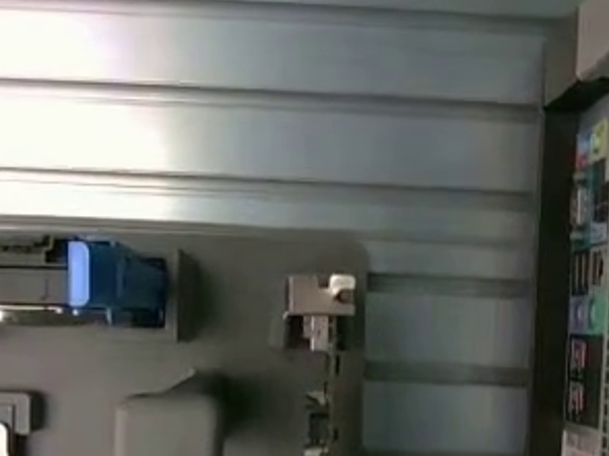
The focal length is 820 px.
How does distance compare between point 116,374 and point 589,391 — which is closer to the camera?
point 589,391

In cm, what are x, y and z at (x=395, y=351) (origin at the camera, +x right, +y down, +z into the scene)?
(4.1, 5.6, 36.2)

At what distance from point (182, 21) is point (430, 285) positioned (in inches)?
6.37

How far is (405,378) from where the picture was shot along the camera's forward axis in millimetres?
361

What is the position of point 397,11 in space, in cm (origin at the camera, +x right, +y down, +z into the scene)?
(4.1, -9.5, 37.9)

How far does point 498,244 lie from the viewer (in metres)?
0.37

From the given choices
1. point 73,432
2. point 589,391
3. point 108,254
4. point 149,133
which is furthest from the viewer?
point 149,133

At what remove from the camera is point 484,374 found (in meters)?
0.36

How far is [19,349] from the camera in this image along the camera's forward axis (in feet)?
1.16

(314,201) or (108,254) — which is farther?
(314,201)

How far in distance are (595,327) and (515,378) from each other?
0.05 metres

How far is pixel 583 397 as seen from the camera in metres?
0.33

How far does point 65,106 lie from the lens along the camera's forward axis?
1.222 feet

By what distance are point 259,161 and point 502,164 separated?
0.11 metres

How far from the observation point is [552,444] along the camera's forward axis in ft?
1.13

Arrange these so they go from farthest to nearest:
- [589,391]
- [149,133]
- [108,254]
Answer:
[149,133]
[589,391]
[108,254]

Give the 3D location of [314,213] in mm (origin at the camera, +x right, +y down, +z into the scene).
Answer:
(5, -6, 369)

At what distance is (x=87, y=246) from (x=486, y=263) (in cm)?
21.4

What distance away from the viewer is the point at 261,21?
378 millimetres

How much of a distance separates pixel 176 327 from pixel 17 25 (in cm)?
16.1

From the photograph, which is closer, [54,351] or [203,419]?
[203,419]

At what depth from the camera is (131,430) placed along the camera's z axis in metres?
0.21

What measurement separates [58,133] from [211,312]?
106mm
